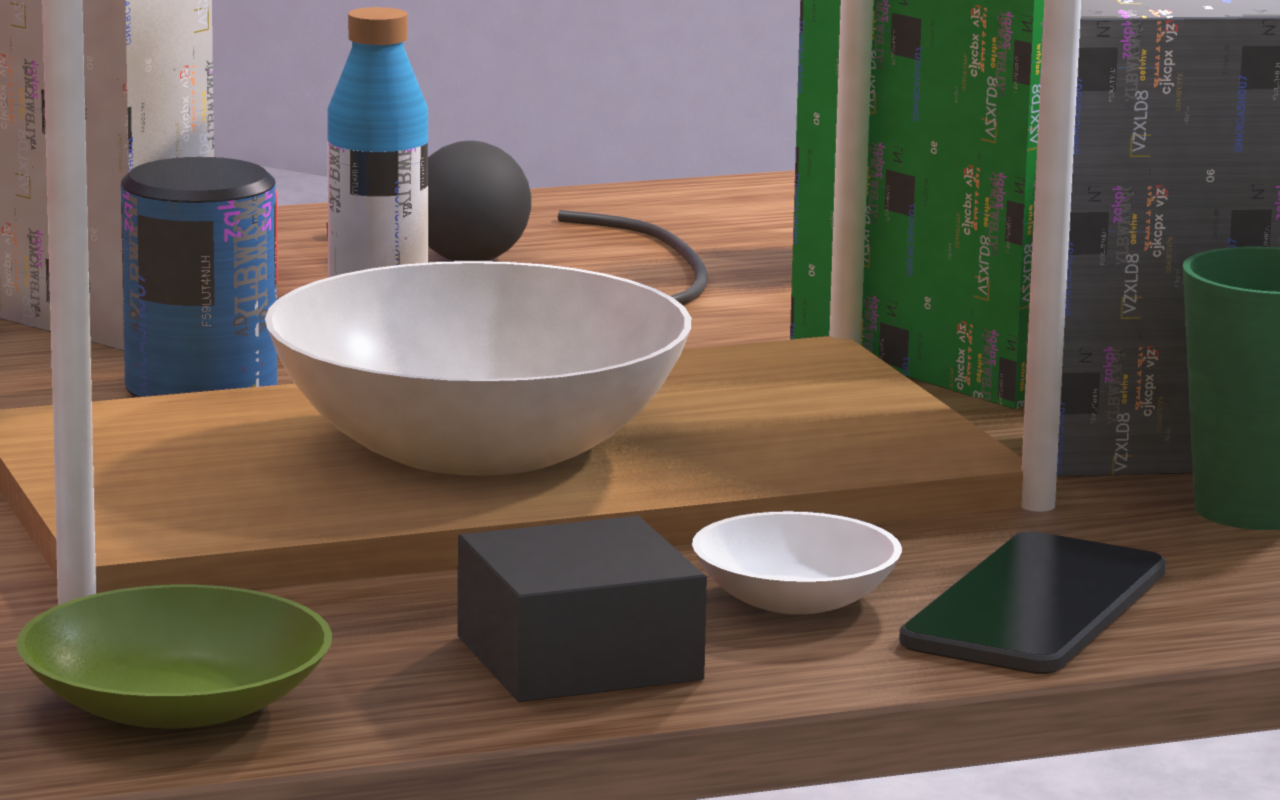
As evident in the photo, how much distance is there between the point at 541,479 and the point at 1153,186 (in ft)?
1.015

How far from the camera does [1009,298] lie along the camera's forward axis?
1966 millimetres

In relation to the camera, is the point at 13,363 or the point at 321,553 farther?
the point at 13,363

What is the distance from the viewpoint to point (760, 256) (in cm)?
223.9

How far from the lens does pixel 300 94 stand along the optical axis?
17.022ft

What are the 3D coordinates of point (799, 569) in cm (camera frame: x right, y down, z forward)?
(6.8, 7.3, 174.0)

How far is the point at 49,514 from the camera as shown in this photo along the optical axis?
5.745ft

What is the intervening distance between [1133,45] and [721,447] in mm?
261

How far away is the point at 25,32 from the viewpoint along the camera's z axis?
6.674ft

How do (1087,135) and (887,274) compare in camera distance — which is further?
(887,274)

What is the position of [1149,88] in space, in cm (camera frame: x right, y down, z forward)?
(23.0, -14.1, 182.9)

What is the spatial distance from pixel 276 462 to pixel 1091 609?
38.2 centimetres

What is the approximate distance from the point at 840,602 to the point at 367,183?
0.471 meters

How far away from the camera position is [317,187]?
5.147m

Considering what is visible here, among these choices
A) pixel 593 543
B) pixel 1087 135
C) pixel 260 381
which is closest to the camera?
pixel 593 543

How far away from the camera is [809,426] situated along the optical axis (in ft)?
6.201

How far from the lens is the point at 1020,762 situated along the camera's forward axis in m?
3.370
